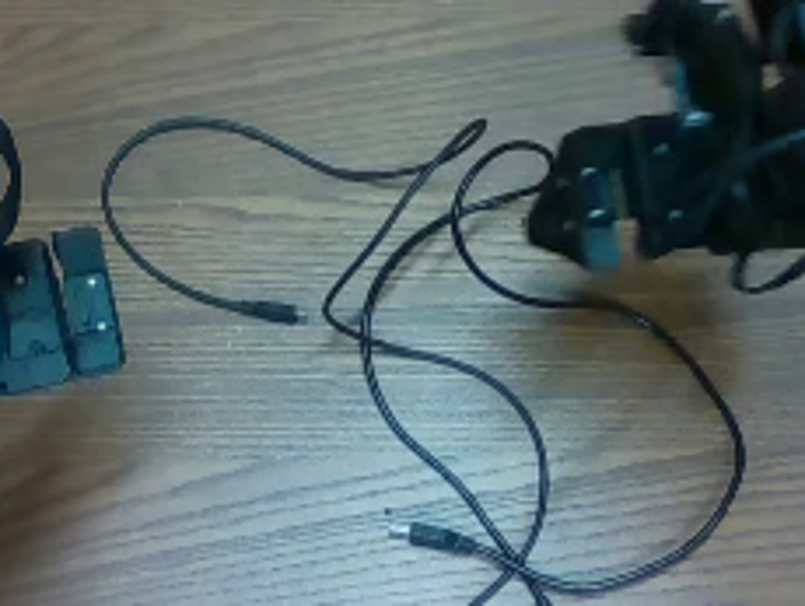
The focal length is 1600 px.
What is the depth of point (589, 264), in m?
0.75
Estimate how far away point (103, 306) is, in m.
0.72
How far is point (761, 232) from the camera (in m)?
0.76
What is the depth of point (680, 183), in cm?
75.0
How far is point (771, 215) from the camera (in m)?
0.72
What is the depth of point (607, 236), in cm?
75.7
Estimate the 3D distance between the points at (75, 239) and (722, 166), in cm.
29.6
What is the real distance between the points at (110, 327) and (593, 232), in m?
0.23
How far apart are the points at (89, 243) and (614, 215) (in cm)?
24.5
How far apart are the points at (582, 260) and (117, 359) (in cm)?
22.4
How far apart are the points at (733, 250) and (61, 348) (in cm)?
32.3
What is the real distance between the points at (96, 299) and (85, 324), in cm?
1.2
